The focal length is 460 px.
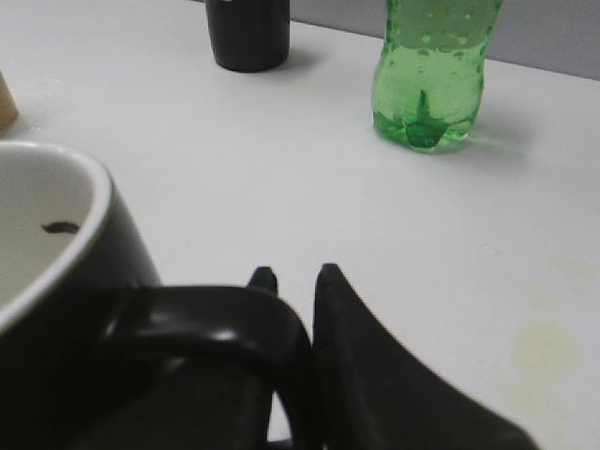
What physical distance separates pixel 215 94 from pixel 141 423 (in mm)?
262

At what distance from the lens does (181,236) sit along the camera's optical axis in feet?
0.66

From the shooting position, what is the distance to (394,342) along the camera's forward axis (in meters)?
0.08

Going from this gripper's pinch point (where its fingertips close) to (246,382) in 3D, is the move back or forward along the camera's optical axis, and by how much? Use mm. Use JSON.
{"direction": "back", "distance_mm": 51}

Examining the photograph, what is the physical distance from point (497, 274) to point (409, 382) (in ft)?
0.42

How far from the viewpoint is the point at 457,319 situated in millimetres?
167

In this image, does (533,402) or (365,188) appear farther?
(365,188)

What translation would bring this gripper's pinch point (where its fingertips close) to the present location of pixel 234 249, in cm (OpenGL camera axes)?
(-2.7, 0.8, -7.4)

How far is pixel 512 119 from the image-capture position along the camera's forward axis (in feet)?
0.89

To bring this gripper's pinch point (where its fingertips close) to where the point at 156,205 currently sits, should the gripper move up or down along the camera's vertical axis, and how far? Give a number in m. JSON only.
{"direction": "up", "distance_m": 0.027}

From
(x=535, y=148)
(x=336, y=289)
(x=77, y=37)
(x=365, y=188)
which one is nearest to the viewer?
(x=336, y=289)

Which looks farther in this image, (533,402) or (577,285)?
(577,285)

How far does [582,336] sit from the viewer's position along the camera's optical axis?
16.1 centimetres

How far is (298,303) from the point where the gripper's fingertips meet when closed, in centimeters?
5.2

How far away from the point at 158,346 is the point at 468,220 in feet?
0.54

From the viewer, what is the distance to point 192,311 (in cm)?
7.5

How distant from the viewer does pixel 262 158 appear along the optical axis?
0.802 ft

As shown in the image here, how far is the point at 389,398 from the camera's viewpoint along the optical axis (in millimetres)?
66

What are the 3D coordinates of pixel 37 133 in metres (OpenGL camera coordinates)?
(-0.152, 0.043, -0.266)

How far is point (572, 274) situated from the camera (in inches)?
7.17

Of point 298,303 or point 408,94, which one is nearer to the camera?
point 298,303

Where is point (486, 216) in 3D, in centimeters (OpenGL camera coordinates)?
(8.3, -0.4, -20.8)

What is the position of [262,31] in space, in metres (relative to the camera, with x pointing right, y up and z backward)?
(-0.026, 0.117, -0.306)

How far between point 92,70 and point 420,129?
234 mm

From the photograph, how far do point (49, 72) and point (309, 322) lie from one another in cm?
27.6

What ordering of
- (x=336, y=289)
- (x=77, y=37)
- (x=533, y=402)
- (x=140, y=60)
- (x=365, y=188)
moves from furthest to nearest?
(x=77, y=37) > (x=140, y=60) > (x=365, y=188) > (x=533, y=402) > (x=336, y=289)
